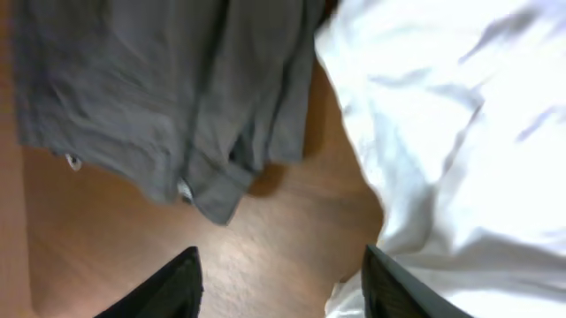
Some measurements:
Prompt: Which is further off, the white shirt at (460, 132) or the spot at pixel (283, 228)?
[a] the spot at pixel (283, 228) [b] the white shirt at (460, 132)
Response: [a] the spot at pixel (283, 228)

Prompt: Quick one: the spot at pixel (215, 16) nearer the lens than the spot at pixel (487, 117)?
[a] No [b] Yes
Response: [a] No

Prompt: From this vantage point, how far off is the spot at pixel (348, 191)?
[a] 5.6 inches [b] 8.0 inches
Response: [b] 8.0 inches

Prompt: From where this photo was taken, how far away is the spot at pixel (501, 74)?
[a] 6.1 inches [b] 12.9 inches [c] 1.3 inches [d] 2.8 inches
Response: [a] 6.1 inches

